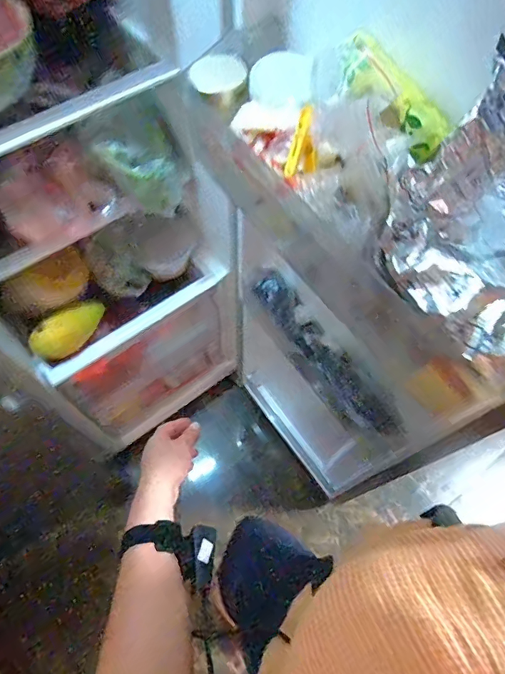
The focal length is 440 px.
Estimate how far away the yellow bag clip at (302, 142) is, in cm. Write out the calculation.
Edge pixels: (310, 105), (289, 180)
Real span: about 6.4 cm
Span in the image = sqrt((310 - 289)^2 + (180 - 105)^2) = 78 px
Depth = focal length * real span / span in the image = 440 * 6.4 / 78 = 36.1 cm
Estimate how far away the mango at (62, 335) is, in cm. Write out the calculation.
Edge pixels: (31, 351), (105, 308)
Real span: about 17.0 cm
Span in the image = sqrt((105 - 31)^2 + (351 - 308)^2) = 86 px
Depth = focal length * real span / span in the image = 440 * 17.0 / 86 = 87.0 cm
